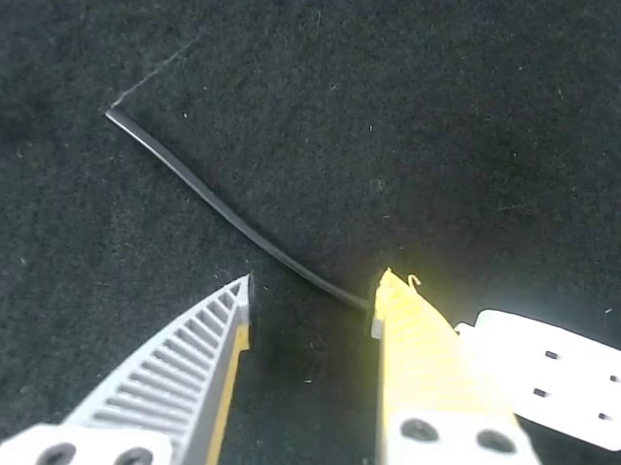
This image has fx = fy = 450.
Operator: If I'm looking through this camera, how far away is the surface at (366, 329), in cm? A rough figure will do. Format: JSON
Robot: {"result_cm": 15}
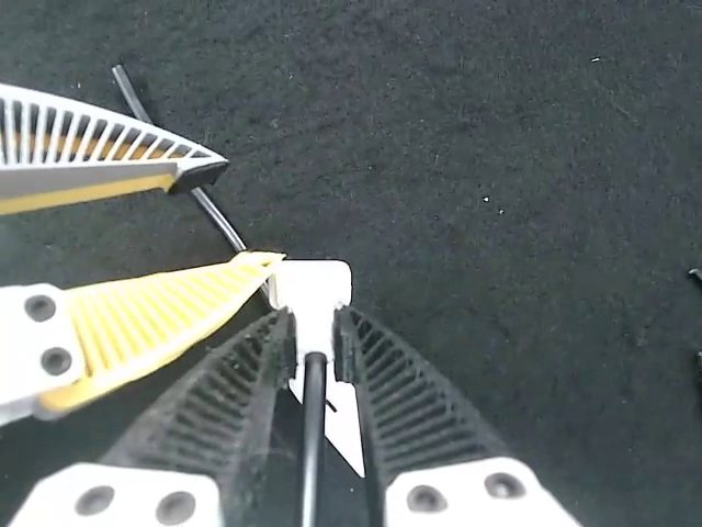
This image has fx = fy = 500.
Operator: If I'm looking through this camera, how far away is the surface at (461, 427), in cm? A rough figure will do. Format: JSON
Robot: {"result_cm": 9}
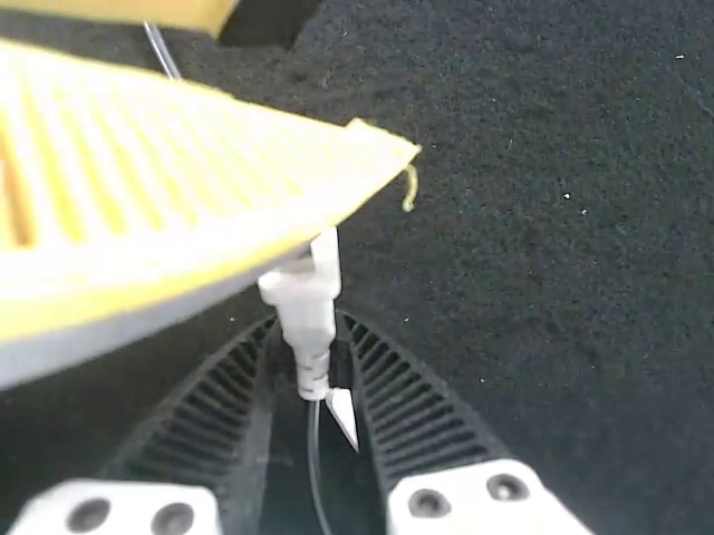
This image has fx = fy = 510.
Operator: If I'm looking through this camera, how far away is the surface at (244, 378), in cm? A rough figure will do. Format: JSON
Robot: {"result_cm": 10}
